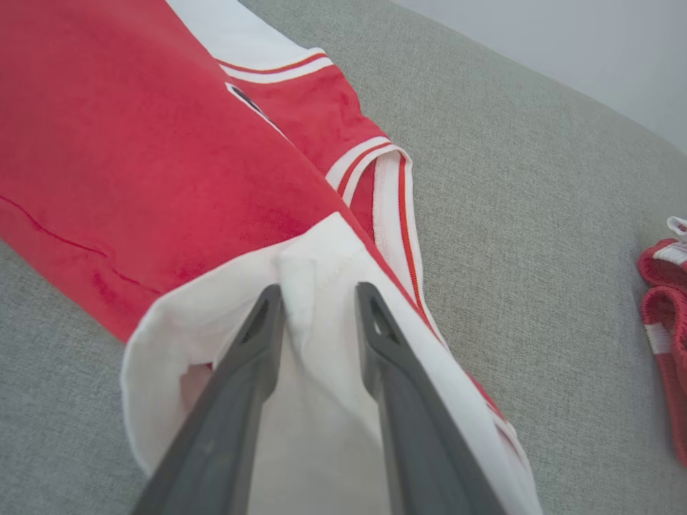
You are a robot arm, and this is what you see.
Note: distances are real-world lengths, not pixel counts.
1. What's the straight distance from the spot at pixel (604, 380) over to the spot at pixel (192, 164)? Round it.
Around 23 centimeters
2. Of the spot at pixel (192, 164) and the spot at pixel (627, 81), which one is farther from the camera?
The spot at pixel (627, 81)
3. What's the distance from my viewpoint to the spot at pixel (366, 80)? Round it.
Around 23 centimeters
4. What's the camera's distance to the spot at pixel (609, 440)? Round it.
Around 17 centimeters
5. Which has the larger depth value, the spot at pixel (594, 27) or the spot at pixel (524, 228)?
The spot at pixel (594, 27)
6. Distance of the spot at pixel (604, 380) from the lens? Round it.
Around 19 centimeters
7. how far apart the spot at pixel (524, 228) and the spot at pixel (366, 80)
Round it.
Around 14 centimeters
